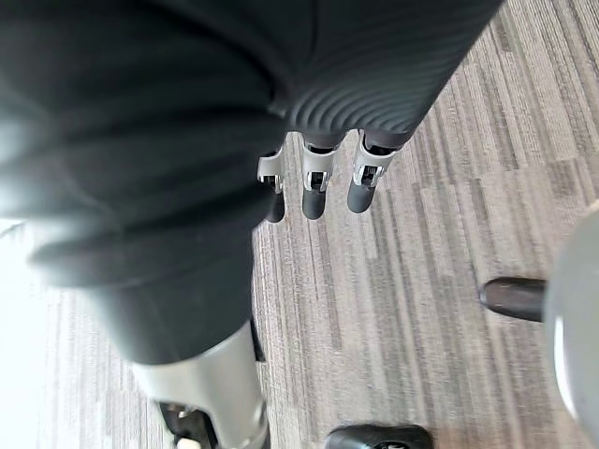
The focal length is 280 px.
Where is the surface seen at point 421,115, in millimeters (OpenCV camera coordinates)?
(42, -39, 92)

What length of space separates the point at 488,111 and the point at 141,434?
1.06 m

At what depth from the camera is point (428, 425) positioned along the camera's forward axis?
19.69 inches

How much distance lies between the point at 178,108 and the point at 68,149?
1.6 cm

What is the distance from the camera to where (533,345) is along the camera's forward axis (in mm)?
464

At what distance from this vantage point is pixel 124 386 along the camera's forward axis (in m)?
0.75

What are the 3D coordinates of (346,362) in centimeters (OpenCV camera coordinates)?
(10.7, 24.8, 55.5)

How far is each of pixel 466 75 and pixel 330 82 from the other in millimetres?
676

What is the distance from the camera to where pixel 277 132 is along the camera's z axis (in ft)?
0.20

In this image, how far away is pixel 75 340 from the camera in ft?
2.89

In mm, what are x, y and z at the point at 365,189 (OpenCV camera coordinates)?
(43, -27, 167)

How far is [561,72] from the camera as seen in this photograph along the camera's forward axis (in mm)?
518

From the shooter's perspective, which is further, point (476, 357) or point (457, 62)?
point (476, 357)

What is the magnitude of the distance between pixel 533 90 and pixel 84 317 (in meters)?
1.26

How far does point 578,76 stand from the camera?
50.7cm

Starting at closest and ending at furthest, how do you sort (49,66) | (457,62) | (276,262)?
(49,66)
(457,62)
(276,262)

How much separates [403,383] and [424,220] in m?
0.31

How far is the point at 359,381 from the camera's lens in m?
0.54

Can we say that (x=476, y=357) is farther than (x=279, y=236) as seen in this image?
No

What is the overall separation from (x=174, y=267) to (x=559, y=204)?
65.2 centimetres

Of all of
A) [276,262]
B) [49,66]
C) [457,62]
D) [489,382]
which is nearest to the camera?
[49,66]

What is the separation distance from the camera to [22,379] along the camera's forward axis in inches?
38.88

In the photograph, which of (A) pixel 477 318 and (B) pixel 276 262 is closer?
(A) pixel 477 318
